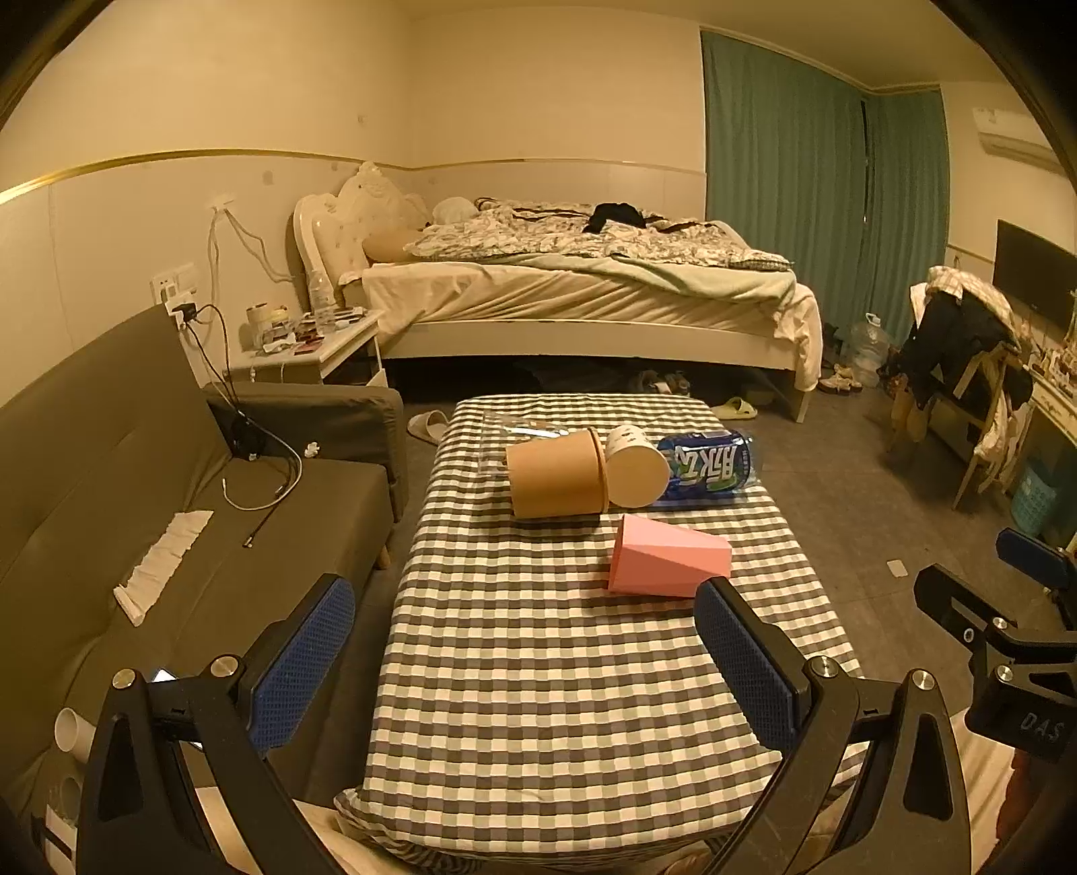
answer left or right: which way must the blue packet move to be horizontally centred in the image?

left

Does the brown paper cup near (555, 475) measure under 4.8 centimetres across?

no

